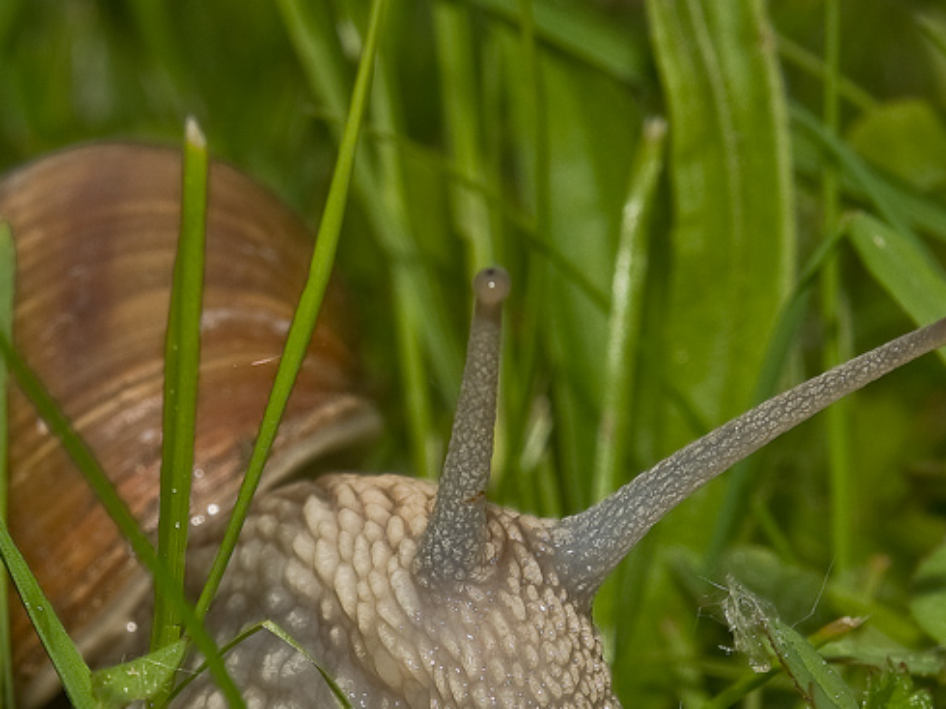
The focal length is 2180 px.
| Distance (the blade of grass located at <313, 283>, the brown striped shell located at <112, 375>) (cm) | 3.5 |
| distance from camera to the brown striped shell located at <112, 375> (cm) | 15.5 |
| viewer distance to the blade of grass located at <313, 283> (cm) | 12.6 |
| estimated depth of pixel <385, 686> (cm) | 13.5 |
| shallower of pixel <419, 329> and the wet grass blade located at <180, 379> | wet grass blade located at <180, 379> |
